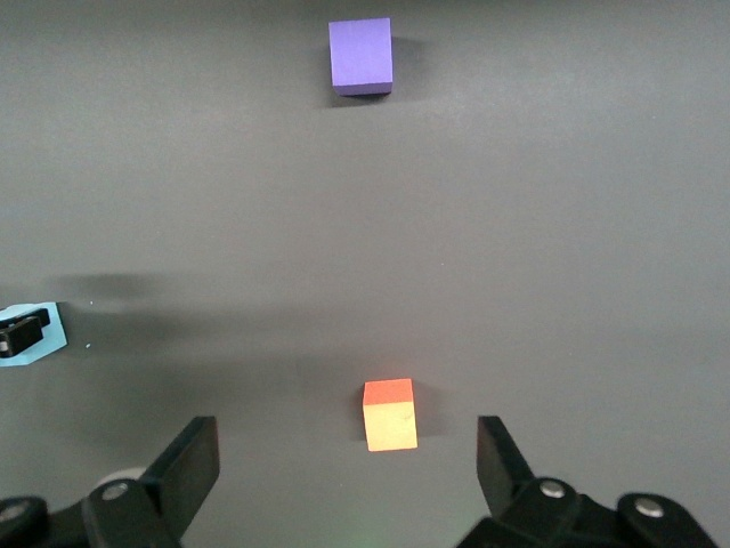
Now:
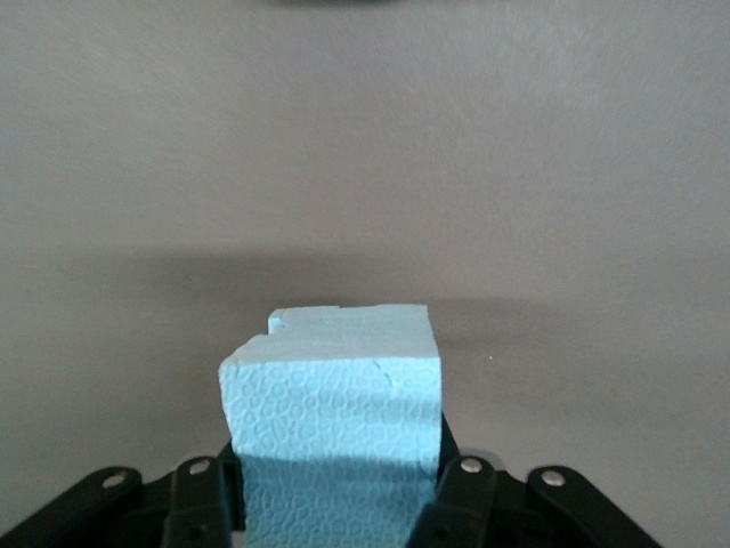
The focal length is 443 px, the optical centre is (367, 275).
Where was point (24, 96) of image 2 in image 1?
[209, 155]
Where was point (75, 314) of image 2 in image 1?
[231, 260]
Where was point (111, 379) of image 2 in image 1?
[248, 293]
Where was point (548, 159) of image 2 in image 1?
[455, 165]
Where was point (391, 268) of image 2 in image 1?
[386, 223]
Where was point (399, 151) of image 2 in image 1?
[386, 167]
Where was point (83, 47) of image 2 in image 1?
[237, 131]
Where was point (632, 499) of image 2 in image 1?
[522, 337]
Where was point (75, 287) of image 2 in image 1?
[231, 246]
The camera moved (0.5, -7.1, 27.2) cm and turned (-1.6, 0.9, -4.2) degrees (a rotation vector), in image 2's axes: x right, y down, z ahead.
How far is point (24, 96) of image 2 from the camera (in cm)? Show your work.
Same point in image 1: (209, 155)
Lens distortion: small
Corrected for the turn = (209, 155) rotated by (1.6, -0.9, 4.2) degrees = (210, 129)
Shift in x = 210 - 24 = 186 px
Pixels from centre = 210 - 367 = -157 px
Depth = (focal length × move right - pixels from centre × move ahead) / shift = (443 × 0.5 - (-157) × 27.2) / 186 = (221.5 - (-4270.4)) / 186 = 4491.9 / 186 = 24.1 cm
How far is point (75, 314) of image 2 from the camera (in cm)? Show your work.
Same point in image 1: (231, 260)
Lens distortion: small
Corrected for the turn = (231, 260) rotated by (1.6, -0.9, 4.2) degrees = (225, 237)
Shift in x = 225 - 75 = 150 px
Pixels from centre = 225 - 367 = -142 px
Depth = (focal length × move right - pixels from centre × move ahead) / shift = (443 × 0.5 - (-142) × 27.2) / 150 = (221.5 - (-3862.4)) / 150 = 4083.9 / 150 = 27.2 cm
